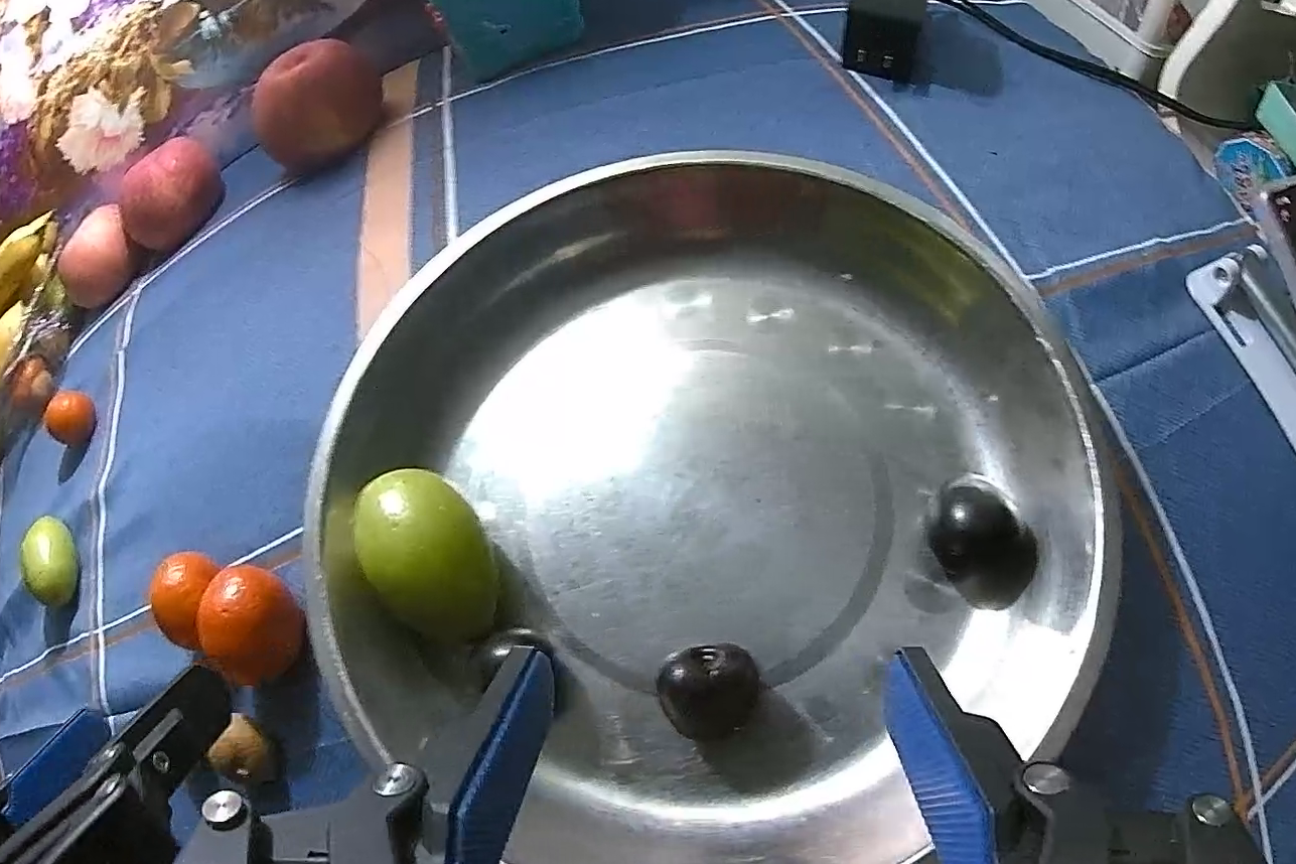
From the image, the width of the small round dark plum at <707, 690> is estimated at 2.6 cm.
Seen from the camera, the small round dark plum at <707, 690> lies at a depth of 14.8 cm.
Between the teal box at <489, 8> and the green fruit at <422, 550>, the more distant from the lens is the teal box.
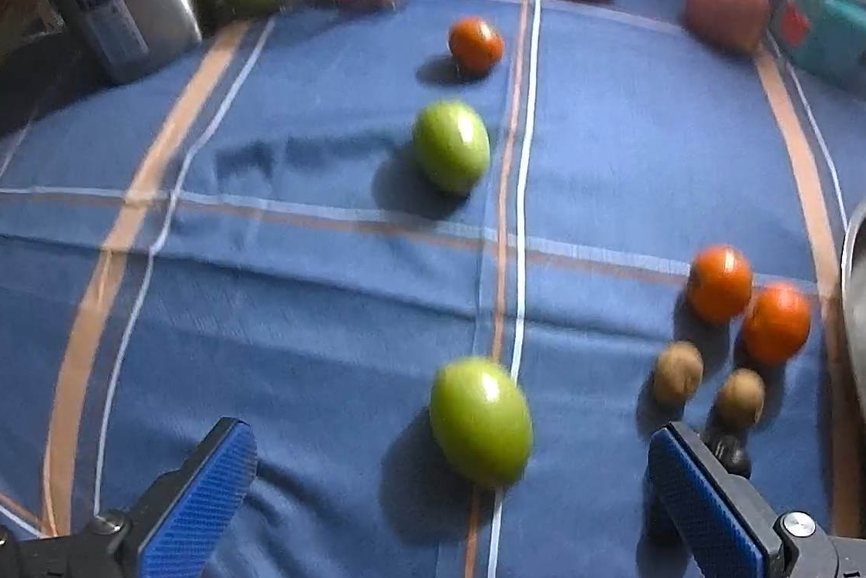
From the image, the width of the green apple at <476, 409> is estimated at 3.7 cm.
Seen from the camera, the small orange at <720, 277> lies at a depth of 19.6 cm.
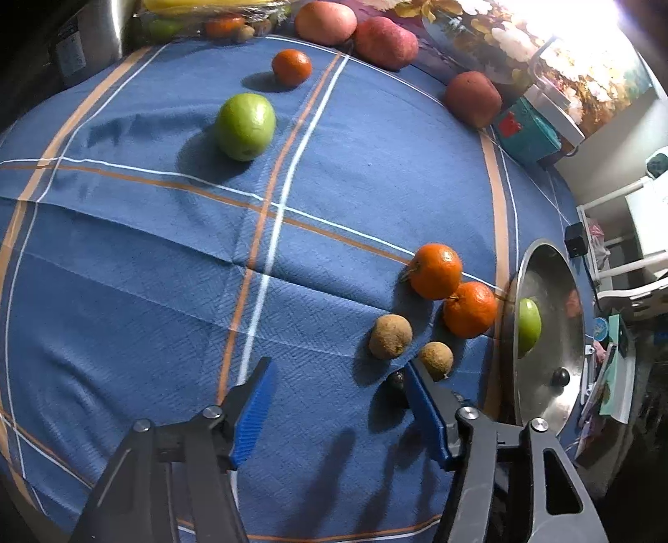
Seen from the camera, the small orange at <469, 312> lies at a depth of 14.9 cm.
